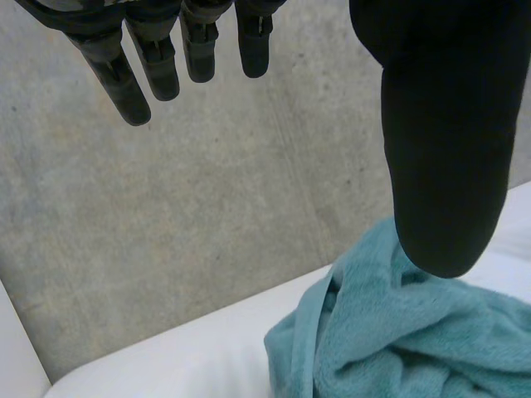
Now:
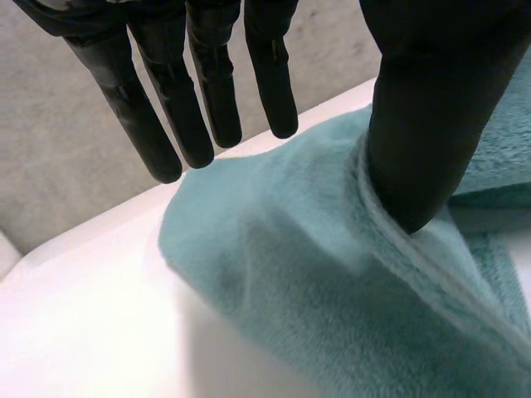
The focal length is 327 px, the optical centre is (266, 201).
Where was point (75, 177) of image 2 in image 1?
[119, 305]
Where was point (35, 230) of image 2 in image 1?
[69, 355]
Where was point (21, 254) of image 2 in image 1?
[51, 382]
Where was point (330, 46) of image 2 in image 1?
[375, 198]
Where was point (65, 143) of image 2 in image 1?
[117, 274]
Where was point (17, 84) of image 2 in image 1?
[87, 220]
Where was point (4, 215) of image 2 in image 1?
[45, 337]
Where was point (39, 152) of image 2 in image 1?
[91, 280]
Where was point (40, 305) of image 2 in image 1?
out of view
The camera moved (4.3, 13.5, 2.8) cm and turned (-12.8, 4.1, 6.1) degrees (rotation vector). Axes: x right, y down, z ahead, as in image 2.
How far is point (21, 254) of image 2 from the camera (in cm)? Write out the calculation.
Match in image 1: (51, 382)
Lens distortion: small
With the camera's turn undone = (51, 382) rotated by (12.8, -4.1, -6.1) degrees = (56, 323)
Disparity in y = 323 - 254 = 69 px
Pixels from centre = 323 - 201 = 122 px
Depth = (focal length * move down - pixels from centre * move ahead) / disparity = (327 * 13.5 - 122 * 2.8) / 69 = (4414.5 - 341.6) / 69 = 4072.9 / 69 = 59.0 cm
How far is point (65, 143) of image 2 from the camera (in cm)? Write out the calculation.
Match in image 1: (117, 274)
Lens distortion: small
With the camera's turn undone = (117, 274) rotated by (12.8, -4.1, -6.1) degrees = (98, 218)
Disparity in y = 218 - 143 = 75 px
Pixels from centre = 218 - 201 = 17 px
Depth = (focal length * move down - pixels from centre * move ahead) / disparity = (327 * 13.5 - 17 * 2.8) / 75 = (4414.5 - 47.6) / 75 = 4366.9 / 75 = 58.2 cm
